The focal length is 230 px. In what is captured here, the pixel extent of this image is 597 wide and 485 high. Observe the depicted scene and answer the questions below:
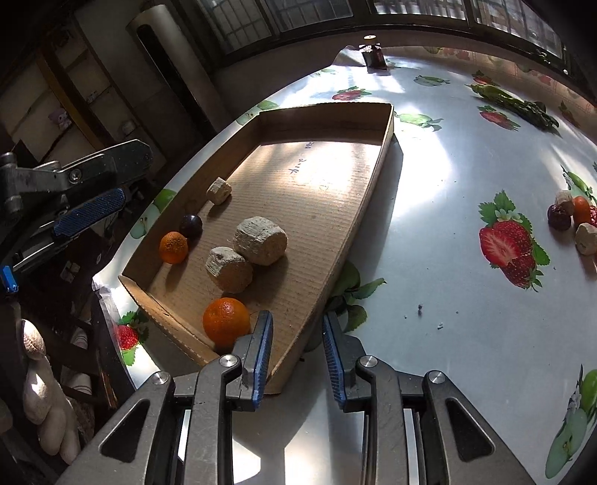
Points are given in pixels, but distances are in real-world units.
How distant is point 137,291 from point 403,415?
227 millimetres

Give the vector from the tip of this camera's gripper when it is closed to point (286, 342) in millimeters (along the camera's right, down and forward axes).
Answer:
(-7, 19, 15)

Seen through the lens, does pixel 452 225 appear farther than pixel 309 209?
No

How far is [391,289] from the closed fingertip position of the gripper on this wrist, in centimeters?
6.5

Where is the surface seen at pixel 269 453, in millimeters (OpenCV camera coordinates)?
(-16, 124, 105)

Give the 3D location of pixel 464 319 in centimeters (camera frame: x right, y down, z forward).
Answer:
(10.6, 3.9, 11.1)

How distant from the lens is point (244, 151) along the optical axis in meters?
0.304

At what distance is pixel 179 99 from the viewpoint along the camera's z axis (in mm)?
1338

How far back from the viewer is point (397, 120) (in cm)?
24.4

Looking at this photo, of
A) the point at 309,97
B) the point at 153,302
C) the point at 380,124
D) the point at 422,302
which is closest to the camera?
the point at 422,302

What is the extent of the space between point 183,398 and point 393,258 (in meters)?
0.149

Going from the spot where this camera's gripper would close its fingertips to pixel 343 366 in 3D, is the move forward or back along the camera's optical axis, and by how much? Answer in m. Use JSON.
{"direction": "back", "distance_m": 0.054}

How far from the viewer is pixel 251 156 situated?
0.968 ft

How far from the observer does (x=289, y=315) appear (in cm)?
15.3

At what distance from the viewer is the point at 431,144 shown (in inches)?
7.89

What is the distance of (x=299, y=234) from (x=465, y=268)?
13.3 centimetres

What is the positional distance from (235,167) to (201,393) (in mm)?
296

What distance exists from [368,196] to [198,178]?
0.208 m

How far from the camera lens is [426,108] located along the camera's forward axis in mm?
246

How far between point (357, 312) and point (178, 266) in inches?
7.21

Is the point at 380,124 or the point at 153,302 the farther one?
the point at 380,124

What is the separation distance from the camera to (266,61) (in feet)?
3.801

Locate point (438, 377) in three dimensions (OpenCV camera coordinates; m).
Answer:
(0.052, 0.043, 0.062)

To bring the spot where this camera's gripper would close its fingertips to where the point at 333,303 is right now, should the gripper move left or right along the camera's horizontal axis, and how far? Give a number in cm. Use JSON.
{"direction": "right", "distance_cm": 2.5}

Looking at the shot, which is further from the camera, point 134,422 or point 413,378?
point 413,378

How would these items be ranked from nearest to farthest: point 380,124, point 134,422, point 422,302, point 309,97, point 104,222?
point 134,422 < point 422,302 < point 380,124 < point 309,97 < point 104,222

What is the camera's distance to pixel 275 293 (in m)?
0.166
